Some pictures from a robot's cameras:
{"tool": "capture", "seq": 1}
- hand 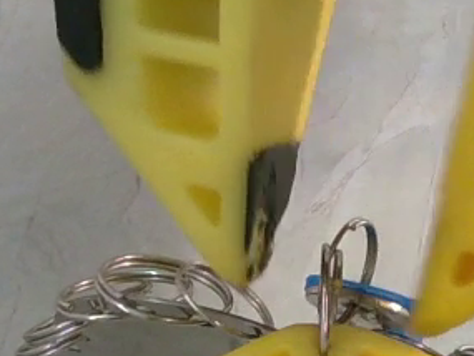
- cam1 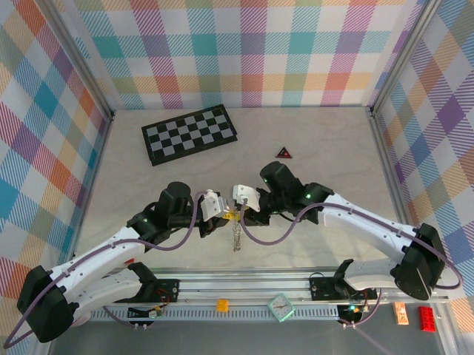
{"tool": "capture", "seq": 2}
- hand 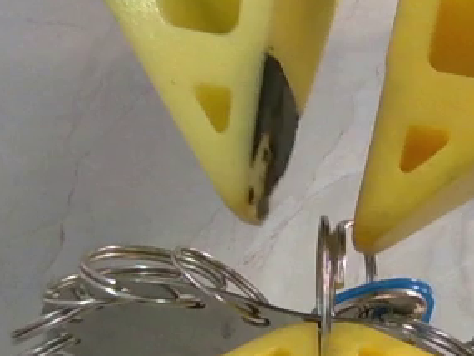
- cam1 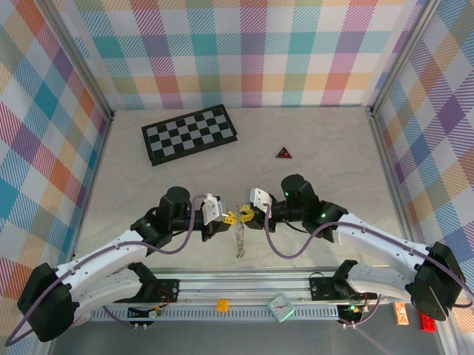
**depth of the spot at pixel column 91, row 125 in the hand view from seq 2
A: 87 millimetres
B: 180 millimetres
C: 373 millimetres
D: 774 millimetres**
C

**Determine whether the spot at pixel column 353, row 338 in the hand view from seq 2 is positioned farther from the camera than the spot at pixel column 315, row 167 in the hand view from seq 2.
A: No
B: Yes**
A

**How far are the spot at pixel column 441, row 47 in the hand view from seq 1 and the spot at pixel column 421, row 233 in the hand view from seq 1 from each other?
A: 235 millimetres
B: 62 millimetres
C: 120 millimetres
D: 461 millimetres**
C

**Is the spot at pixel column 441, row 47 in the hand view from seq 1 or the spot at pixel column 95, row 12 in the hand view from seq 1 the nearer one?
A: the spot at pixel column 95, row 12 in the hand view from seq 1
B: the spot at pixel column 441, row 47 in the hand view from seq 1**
A

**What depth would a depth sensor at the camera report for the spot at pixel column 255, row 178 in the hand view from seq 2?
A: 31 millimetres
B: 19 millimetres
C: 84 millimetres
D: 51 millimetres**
C

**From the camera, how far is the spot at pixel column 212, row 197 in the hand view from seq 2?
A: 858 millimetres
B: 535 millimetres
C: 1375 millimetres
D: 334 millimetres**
D

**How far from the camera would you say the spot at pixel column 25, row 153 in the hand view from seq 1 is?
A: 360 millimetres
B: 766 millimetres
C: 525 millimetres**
A

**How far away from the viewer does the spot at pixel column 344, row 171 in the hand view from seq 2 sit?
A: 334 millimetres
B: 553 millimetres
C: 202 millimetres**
A

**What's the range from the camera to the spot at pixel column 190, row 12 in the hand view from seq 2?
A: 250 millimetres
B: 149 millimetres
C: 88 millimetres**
C

